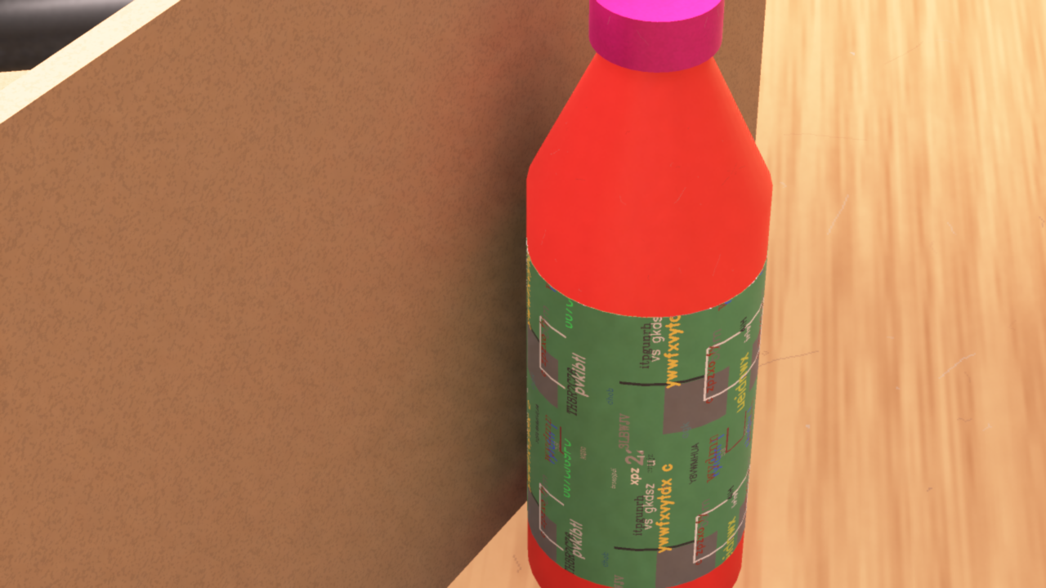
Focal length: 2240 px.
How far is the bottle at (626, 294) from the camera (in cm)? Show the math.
Actual size ≈ 5.7 cm
Opposite edges: (526, 294), (763, 294)
Size in the image = 763 - 526 = 237 px
Distance = focal length × actual size / size in the image = 2240 × 5.7 / 237 = 53.9 cm
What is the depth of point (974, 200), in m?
0.730
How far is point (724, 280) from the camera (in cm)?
51.7
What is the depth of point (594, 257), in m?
0.511
